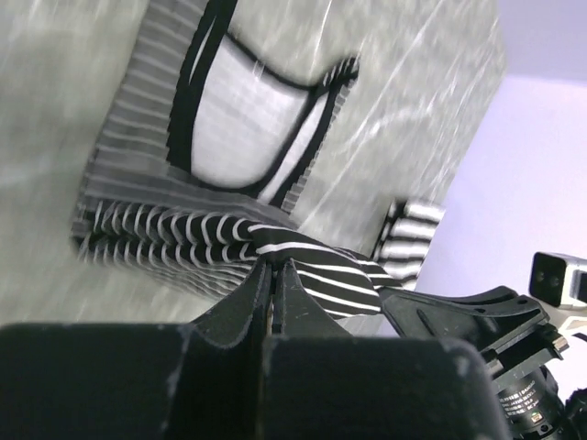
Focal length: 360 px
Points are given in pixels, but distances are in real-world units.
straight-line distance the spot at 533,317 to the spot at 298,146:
0.240 m.
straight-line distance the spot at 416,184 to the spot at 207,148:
0.423 m.
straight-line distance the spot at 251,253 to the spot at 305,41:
0.218 m.
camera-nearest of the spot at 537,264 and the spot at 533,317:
The spot at 533,317.
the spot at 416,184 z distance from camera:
0.598 m.
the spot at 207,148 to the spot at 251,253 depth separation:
0.110 m.
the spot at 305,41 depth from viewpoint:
0.301 m.
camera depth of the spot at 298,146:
0.347 m.
